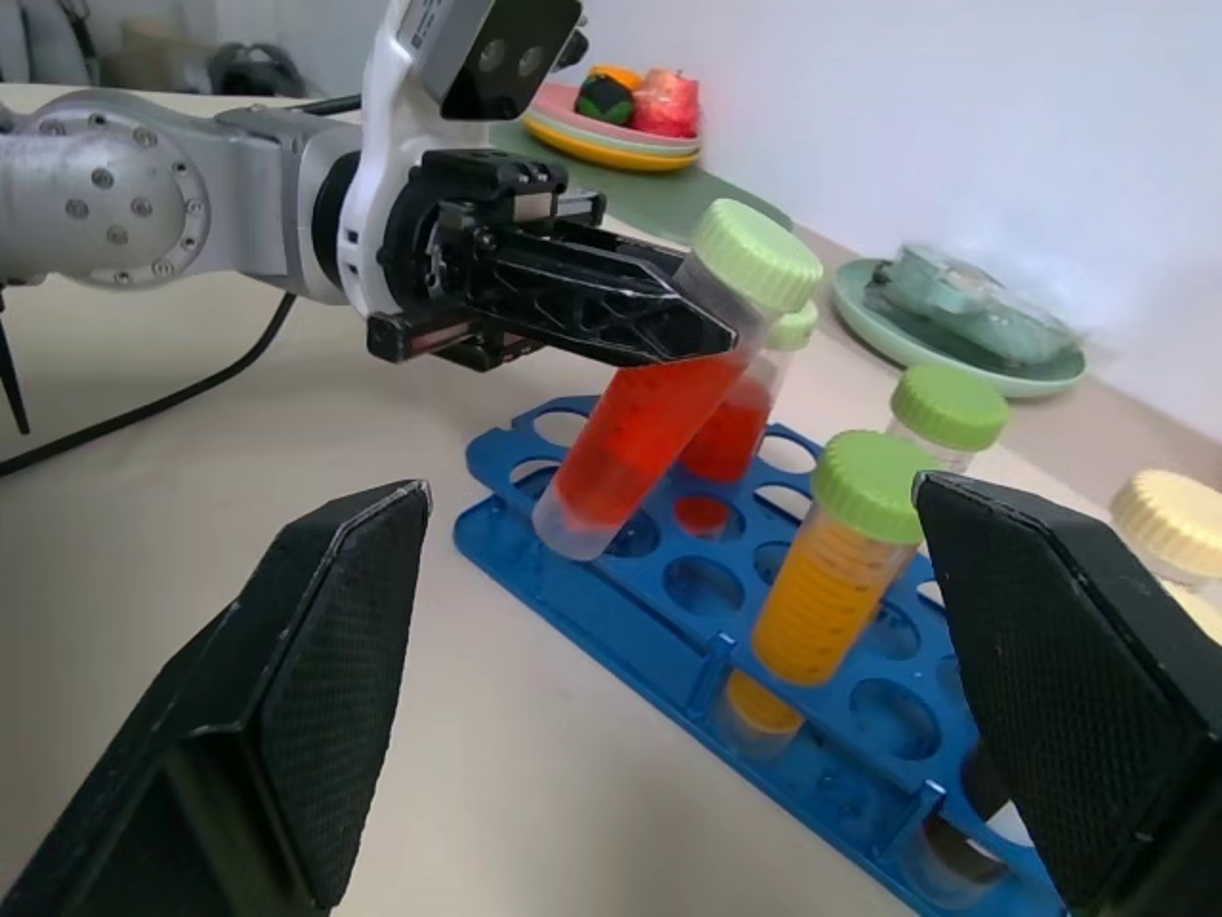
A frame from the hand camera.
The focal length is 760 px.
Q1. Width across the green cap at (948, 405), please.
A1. around 3.2 centimeters

